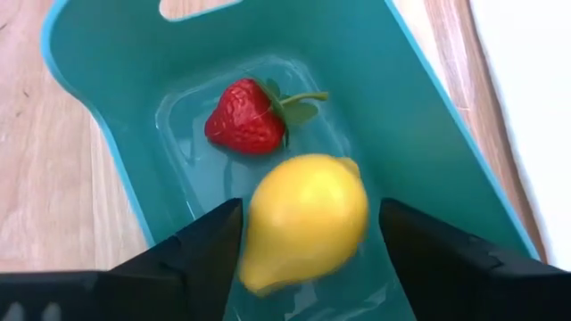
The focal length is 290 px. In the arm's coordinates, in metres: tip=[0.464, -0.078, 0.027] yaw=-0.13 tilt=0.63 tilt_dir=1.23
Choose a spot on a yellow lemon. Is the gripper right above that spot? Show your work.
Yellow lemon: at (308, 218)
Going straight down, the gripper lands at: (314, 213)
Gap right in the picture: about -0.006 m
Gap up in the picture: about -0.003 m
Picture right, in the arm's axes = (cos(yaw), sin(yaw)) = (cos(-0.13), sin(-0.13)) = (0.992, -0.130)
Picture up, in the arm's axes = (-sin(yaw), cos(yaw)) = (0.130, 0.992)
Move = gap right * picture right + gap up * picture up = -0.006 * (0.992, -0.130) + (-0.003) * (0.130, 0.992) = (-0.006, -0.002) m
Goal = tip + move = (0.464, -0.078) + (-0.006, -0.002) = (0.458, -0.080) m
Distance to move = sqrt((-0.006)^2 + (-0.002)^2) = 0.006 m
Lined up (within 0.02 m)? 0.006 < 0.02, so yes
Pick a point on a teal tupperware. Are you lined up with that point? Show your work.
Teal tupperware: at (117, 107)
Going straight down, the gripper lands at: (314, 213)
Gap right in the picture: about -0.072 m
Gap up in the picture: about 0.036 m
Picture right, in the arm's axes = (cos(yaw), sin(yaw)) = (cos(-0.13), sin(-0.13)) = (0.992, -0.130)
Picture up, in the arm's axes = (-sin(yaw), cos(yaw)) = (0.130, 0.992)
Move = gap right * picture right + gap up * picture up = -0.072 * (0.992, -0.130) + 0.036 * (0.130, 0.992) = (-0.067, 0.045) m
Goal = tip + move = (0.464, -0.078) + (-0.067, 0.045) = (0.397, -0.033) m
Distance to move = sqrt((-0.067)^2 + 0.045^2) = 0.081 m
Lined up (within 0.02 m)? 0.081 >= 0.02, so no
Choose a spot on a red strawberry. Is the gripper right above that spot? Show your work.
Red strawberry: at (245, 117)
Going straight down, the gripper lands at: (314, 213)
Gap right in the picture: about -0.027 m
Gap up in the picture: about 0.038 m
Picture right, in the arm's axes = (cos(yaw), sin(yaw)) = (cos(-0.13), sin(-0.13)) = (0.992, -0.130)
Picture up, in the arm's axes = (-sin(yaw), cos(yaw)) = (0.130, 0.992)
Move = gap right * picture right + gap up * picture up = -0.027 * (0.992, -0.130) + 0.038 * (0.130, 0.992) = (-0.022, 0.041) m
Goal = tip + move = (0.464, -0.078) + (-0.022, 0.041) = (0.442, -0.037) m
Distance to move = sqrt((-0.022)^2 + 0.041^2) = 0.047 m
Lined up (within 0.02 m)? 0.047 >= 0.02, so no
